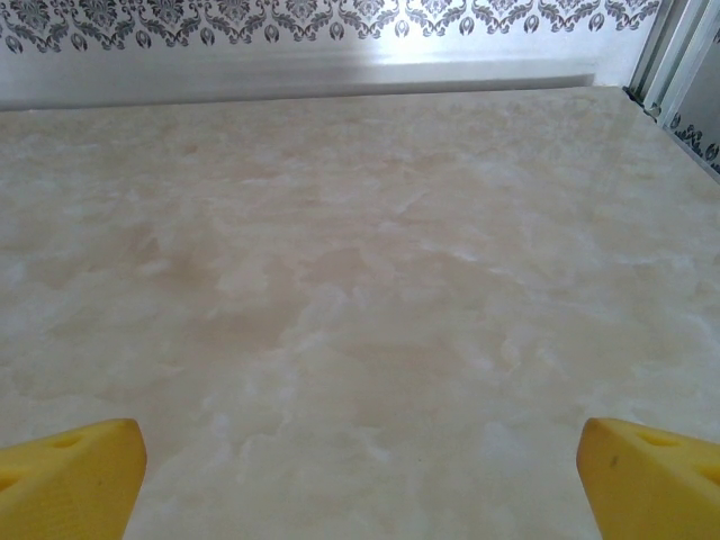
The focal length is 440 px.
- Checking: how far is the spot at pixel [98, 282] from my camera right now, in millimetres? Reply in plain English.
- Its depth is about 244 millimetres.
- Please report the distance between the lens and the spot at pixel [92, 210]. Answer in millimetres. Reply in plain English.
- Its depth is about 291 millimetres.
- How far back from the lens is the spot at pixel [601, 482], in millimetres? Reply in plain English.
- Maybe 87 millimetres.
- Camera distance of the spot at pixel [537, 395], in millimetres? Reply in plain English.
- 189 millimetres from the camera.
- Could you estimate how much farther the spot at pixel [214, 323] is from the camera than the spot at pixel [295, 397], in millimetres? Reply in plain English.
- by 30 millimetres
